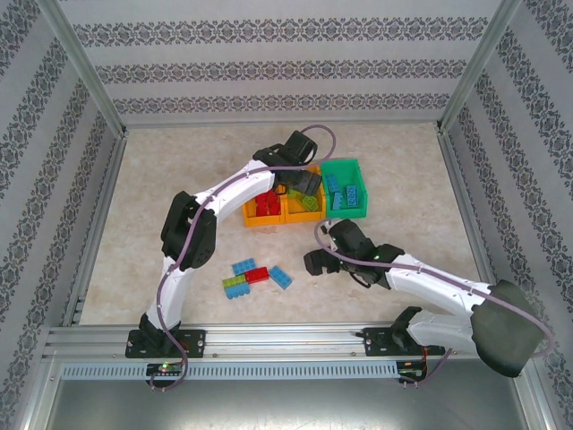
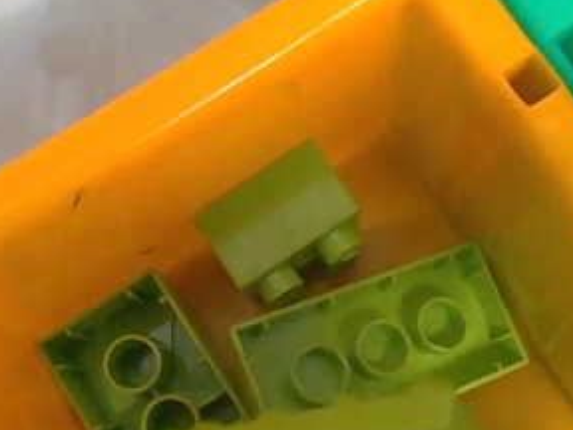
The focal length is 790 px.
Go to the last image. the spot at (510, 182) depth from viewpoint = 5.6 in
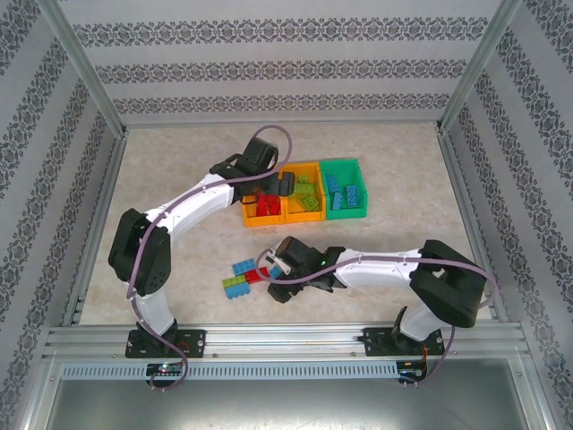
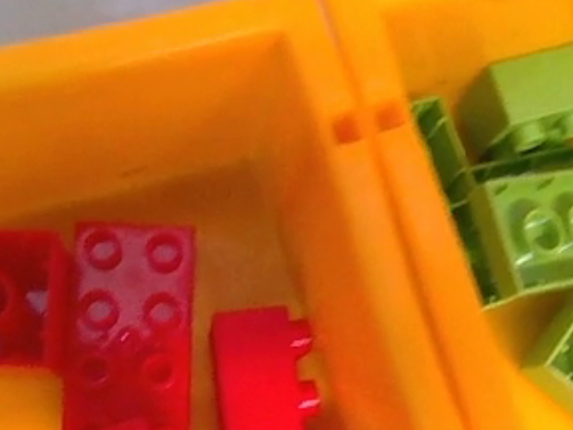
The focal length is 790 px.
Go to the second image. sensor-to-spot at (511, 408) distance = 7.4 in
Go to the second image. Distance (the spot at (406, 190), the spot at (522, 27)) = 3.0 in
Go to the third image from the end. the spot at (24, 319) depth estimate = 6.3 in
